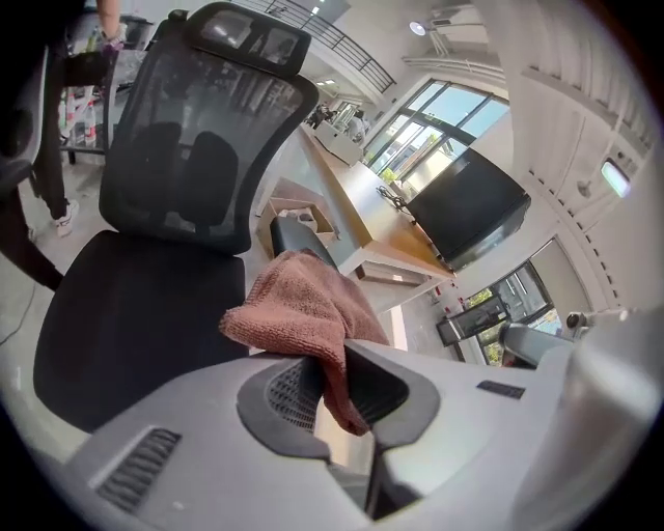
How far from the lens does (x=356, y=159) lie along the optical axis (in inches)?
23.24

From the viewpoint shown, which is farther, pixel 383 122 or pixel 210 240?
pixel 383 122

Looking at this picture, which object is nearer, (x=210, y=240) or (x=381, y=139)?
(x=210, y=240)

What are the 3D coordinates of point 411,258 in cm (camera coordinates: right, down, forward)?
(20.1, -1.3, 36.9)

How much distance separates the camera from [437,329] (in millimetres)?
2066

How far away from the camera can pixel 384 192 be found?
656mm

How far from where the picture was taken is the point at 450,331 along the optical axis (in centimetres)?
196.1

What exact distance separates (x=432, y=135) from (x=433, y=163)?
0.945m

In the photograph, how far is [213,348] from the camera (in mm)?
251

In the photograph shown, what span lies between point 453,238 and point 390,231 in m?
0.449

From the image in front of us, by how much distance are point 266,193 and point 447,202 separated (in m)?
1.184

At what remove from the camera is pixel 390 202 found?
66.4cm

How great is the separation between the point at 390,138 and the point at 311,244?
5672 millimetres

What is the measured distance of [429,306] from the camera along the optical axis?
7.521 ft

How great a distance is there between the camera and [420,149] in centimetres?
333.2

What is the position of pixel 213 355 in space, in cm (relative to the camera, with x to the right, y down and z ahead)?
(-23.8, 18.4, 24.4)

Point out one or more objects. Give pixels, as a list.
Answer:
- pink cloth (299,306)

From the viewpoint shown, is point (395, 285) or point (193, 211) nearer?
point (193, 211)
